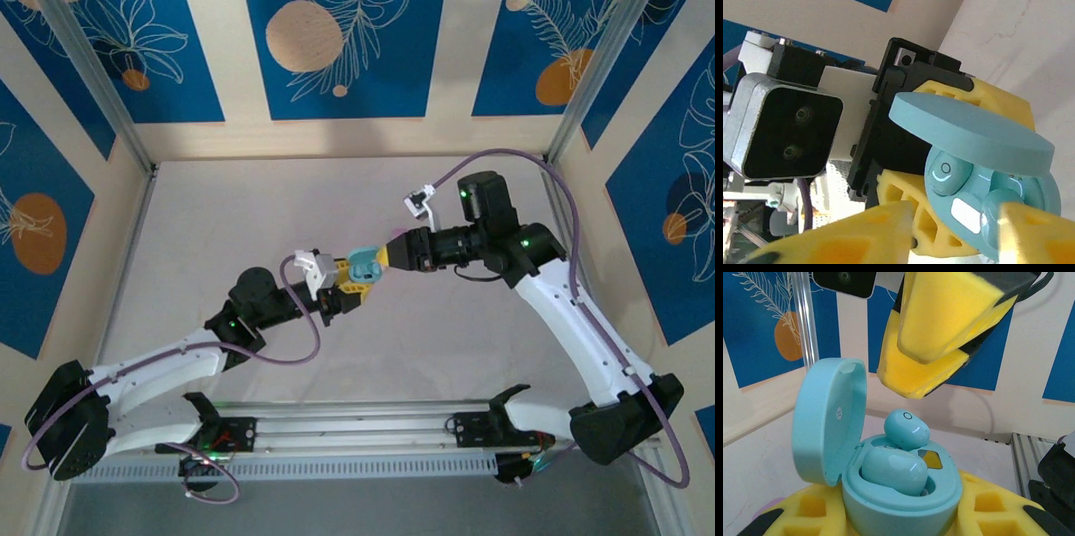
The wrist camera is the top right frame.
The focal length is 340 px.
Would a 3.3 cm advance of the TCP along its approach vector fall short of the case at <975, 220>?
no
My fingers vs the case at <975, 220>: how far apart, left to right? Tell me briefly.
Maybe 0.7 cm to the right.
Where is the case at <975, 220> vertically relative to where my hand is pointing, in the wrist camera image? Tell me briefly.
1.8 cm down in the tool frame.
